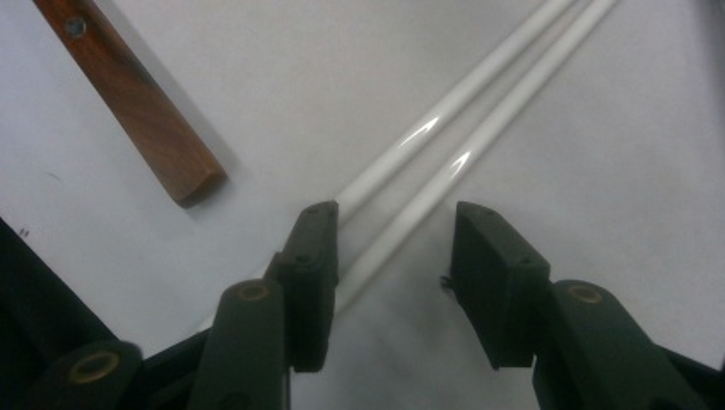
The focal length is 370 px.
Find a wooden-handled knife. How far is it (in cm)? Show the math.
Location: (180, 158)
Opposite edges: (108, 107), (149, 76)
Size in pixels = sqrt((149 - 108)^2 + (107 - 76)^2) = 51 px
Physical size ≈ 1.5 cm
Depth = focal length * physical size / size in pixels = 370 * 1.5 / 51 = 10.9 cm
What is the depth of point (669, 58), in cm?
11.0
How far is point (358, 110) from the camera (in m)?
0.114
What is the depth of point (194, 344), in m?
0.062
